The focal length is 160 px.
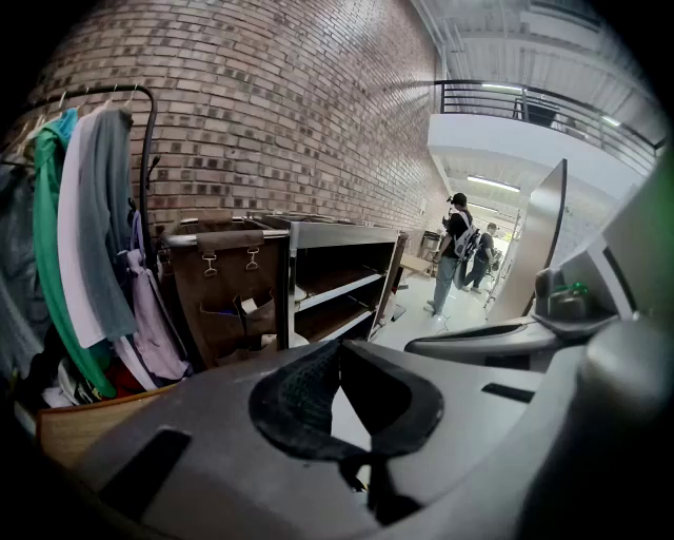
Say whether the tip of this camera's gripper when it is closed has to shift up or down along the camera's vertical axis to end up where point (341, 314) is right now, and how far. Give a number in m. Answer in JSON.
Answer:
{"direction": "down", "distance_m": 0.269}

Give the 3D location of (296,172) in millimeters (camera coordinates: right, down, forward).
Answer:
(-249, -565, 859)

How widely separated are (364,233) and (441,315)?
225.3cm

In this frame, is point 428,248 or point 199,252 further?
point 428,248

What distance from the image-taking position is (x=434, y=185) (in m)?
2.988

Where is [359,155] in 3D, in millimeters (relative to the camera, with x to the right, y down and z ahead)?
(181, -929, 1171)

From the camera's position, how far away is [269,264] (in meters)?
0.435

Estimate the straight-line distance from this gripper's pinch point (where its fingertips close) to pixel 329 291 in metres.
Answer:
0.599

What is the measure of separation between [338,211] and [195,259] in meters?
1.084

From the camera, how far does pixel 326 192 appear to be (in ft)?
3.547

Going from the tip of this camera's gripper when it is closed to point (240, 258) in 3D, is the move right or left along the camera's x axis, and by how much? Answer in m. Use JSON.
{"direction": "left", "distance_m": 0.252}

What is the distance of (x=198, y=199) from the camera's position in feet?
1.819

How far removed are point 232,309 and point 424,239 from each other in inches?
154.24

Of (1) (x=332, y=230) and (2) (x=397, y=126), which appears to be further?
(2) (x=397, y=126)

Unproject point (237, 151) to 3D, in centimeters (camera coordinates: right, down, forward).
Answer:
(-48.3, -55.4, 59.1)

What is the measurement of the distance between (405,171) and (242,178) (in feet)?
6.503

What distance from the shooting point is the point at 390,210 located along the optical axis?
185.0cm

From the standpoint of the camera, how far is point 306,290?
2.206 ft

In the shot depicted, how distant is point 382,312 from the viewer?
1.355 metres

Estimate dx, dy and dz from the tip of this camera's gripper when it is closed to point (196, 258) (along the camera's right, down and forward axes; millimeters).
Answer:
(-328, -71, 180)

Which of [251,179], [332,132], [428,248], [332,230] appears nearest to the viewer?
[332,230]

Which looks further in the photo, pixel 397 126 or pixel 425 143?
pixel 425 143

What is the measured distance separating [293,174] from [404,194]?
5.679ft

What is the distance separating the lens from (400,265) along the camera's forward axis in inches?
62.02

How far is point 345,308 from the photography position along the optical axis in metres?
1.110

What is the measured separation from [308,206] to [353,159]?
57.4 centimetres

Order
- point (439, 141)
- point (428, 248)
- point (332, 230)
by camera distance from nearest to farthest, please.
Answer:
point (332, 230)
point (439, 141)
point (428, 248)
